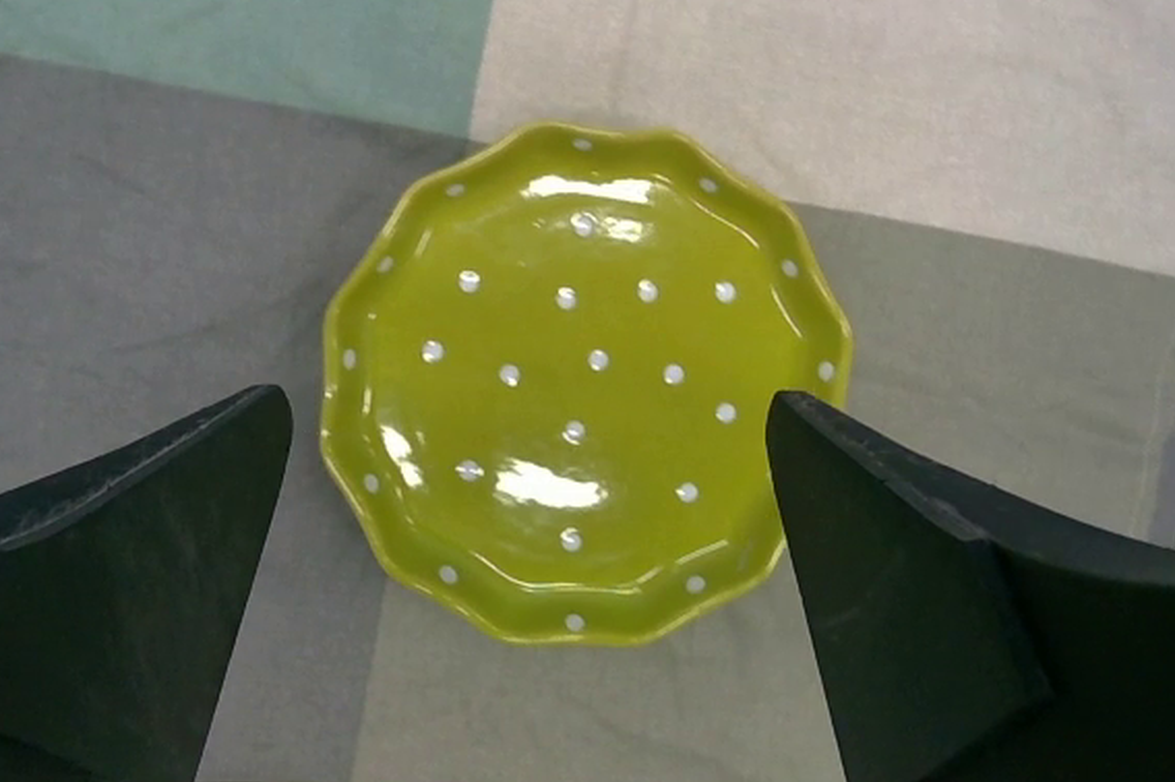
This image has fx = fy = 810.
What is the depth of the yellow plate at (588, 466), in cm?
29.3
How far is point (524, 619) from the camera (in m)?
0.301
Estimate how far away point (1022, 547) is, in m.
0.075
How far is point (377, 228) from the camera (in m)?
0.297
